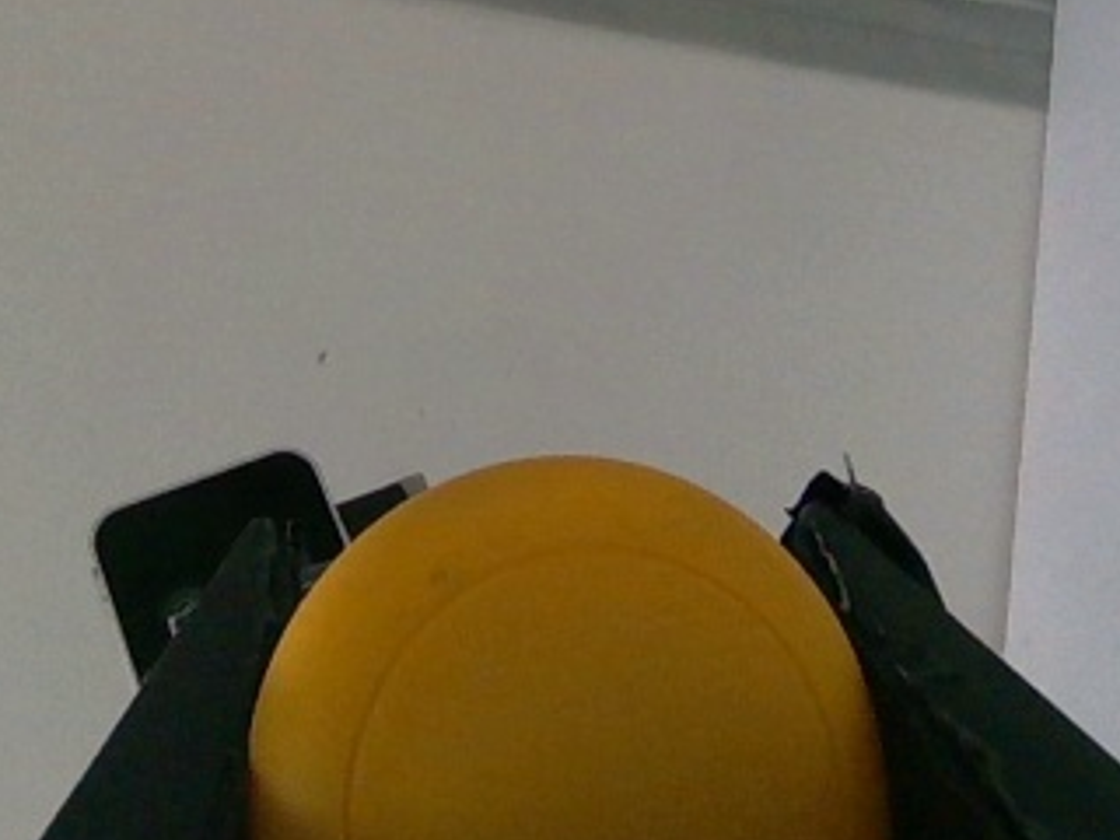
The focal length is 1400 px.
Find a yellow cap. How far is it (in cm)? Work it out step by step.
Pixel: (572, 803)
Opposite edges: (253, 754), (876, 754)
Span in pixels = 876 − 253 = 623 px
Real span ≈ 3.5 cm
Distance = focal length × real span / span in pixels = 1400 × 3.5 / 623 = 7.9 cm
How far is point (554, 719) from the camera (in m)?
0.07
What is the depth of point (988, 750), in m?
0.07
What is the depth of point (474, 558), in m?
0.08
